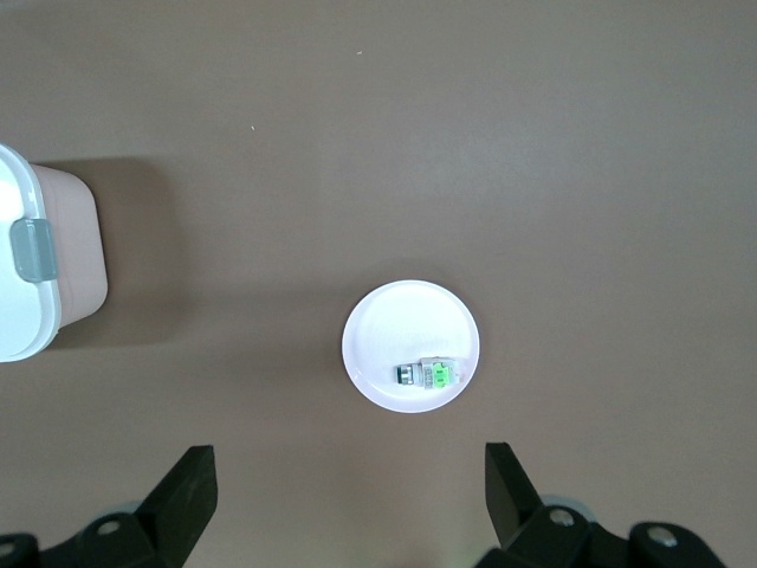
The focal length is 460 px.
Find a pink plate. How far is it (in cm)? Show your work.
Location: (409, 320)
Endpoints: (342, 347), (479, 347)
Size in the image = 479 - 342 = 137 px
Physical size: about 18.5 cm
Distance from the camera = focal length * physical size / size in the image = 460 * 18.5 / 137 = 62.1 cm
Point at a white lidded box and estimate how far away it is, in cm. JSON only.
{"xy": [36, 308], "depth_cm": 48.1}
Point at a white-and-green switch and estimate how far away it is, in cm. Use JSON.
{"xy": [426, 375], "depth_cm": 61.6}
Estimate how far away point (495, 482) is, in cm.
13.9
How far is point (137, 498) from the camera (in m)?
0.681
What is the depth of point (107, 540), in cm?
9.9
